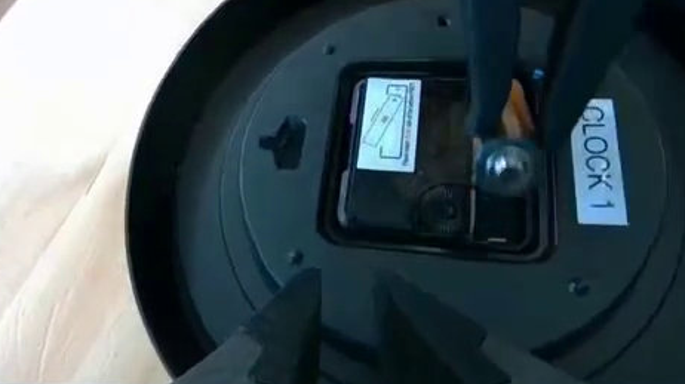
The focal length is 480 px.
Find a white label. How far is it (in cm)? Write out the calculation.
Location: (596, 153)
Edge pixels: (572, 165), (620, 161)
Size in pixels = sqrt((620 - 572)^2 + (165 - 161)^2) = 48 px
Actual size ≈ 1.3 cm
Depth = focal length * actual size / size in pixels = 480 * 1.3 / 48 = 13.0 cm
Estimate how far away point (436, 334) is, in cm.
7.3
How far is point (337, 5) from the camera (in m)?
0.194
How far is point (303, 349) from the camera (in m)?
0.070
